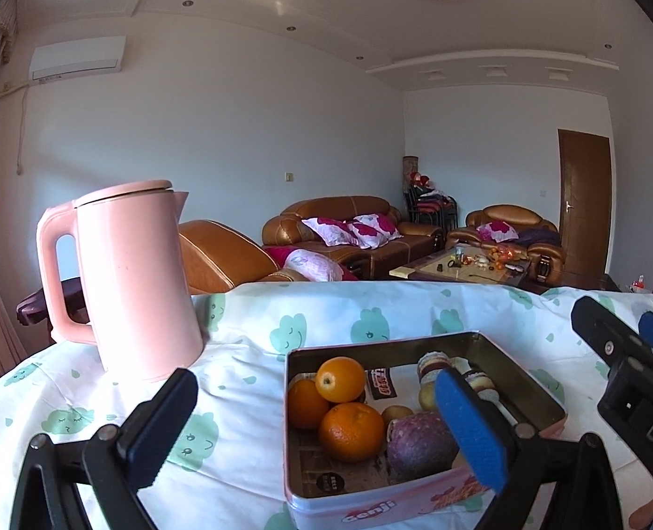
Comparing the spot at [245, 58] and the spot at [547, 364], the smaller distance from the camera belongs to the spot at [547, 364].
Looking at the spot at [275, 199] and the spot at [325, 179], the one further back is the spot at [325, 179].
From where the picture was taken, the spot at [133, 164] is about 1.76 metres away.
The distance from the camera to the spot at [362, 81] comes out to 3.53 metres.
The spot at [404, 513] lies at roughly 0.11 metres from the camera.
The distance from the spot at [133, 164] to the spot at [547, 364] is 2.48 metres.
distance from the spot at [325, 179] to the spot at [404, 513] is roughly 3.33 metres
